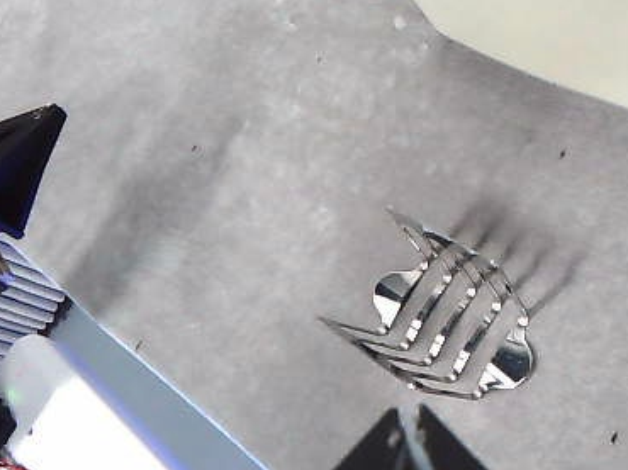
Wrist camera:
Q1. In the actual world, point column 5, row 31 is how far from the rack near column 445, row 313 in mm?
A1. 605

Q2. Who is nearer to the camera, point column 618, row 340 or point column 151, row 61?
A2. point column 618, row 340

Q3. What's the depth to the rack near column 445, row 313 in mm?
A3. 442

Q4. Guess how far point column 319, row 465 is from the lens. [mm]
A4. 453

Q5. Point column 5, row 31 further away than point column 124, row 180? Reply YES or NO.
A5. YES.

